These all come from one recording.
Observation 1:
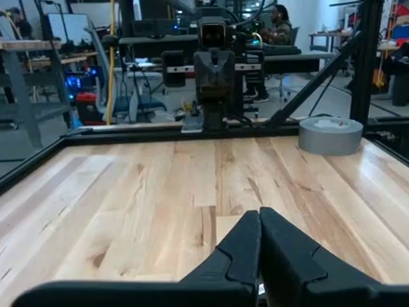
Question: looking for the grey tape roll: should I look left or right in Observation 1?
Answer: Right

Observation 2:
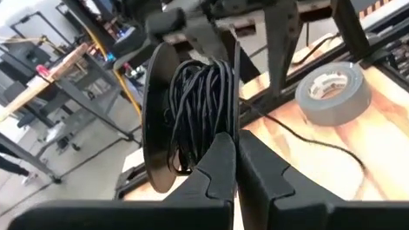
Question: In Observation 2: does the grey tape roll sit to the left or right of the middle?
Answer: Right

